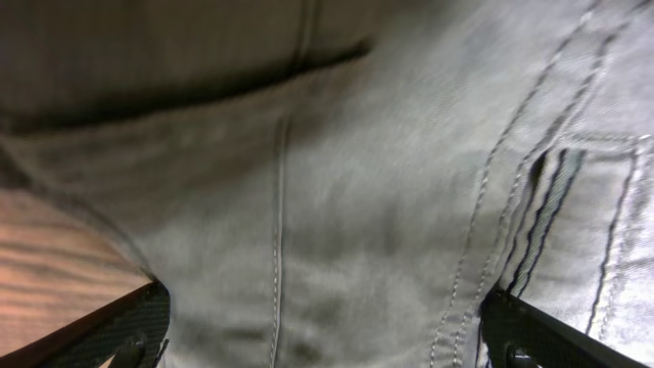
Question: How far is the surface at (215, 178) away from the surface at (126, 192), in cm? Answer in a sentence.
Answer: Measured point to point, the surface at (215, 178) and the surface at (126, 192) are 2.4 cm apart.

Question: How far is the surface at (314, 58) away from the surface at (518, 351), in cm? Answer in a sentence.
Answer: Measured point to point, the surface at (314, 58) and the surface at (518, 351) are 8.4 cm apart.

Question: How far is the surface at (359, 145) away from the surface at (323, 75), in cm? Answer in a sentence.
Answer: Measured point to point, the surface at (359, 145) and the surface at (323, 75) are 1.8 cm apart.

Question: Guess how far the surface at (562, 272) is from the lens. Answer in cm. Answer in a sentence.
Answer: Seen from the camera, the surface at (562, 272) lies at a depth of 8.5 cm.

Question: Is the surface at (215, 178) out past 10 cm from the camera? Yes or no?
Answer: no

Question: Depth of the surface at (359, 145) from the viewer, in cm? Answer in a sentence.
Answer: The distance from the camera to the surface at (359, 145) is 7.8 cm.

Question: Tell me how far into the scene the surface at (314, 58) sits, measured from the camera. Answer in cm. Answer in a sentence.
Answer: Along the camera's viewing axis, the surface at (314, 58) is 7.1 cm out.

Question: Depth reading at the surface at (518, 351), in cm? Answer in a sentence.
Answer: The distance from the camera to the surface at (518, 351) comes out to 8.0 cm.

